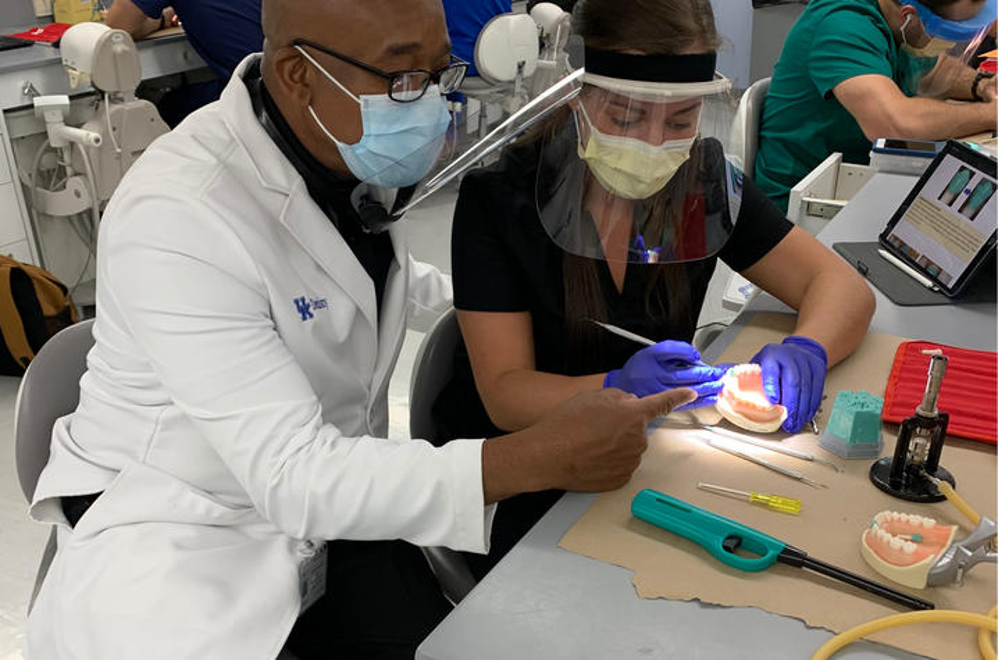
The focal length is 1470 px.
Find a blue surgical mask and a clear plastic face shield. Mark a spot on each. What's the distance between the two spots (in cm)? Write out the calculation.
Blue surgical mask: pixel (392, 135), depth ≈ 151.3 cm
Clear plastic face shield: pixel (640, 164), depth ≈ 153.2 cm
Offset across the image ≈ 25.8 cm
Depth offset = 153.2 - 151.3 = 1.9 cm
Distance = sqrt(offset across the image^2 + depth offset^2) = sqrt(25.8^2 + 1.9^2) = 25.9 cm
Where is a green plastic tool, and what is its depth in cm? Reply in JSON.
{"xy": [748, 542], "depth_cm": 128.7}
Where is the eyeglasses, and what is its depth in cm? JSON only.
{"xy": [405, 78], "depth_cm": 147.9}
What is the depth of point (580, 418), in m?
1.381
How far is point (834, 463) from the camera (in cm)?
141.5
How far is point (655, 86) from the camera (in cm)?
148.3
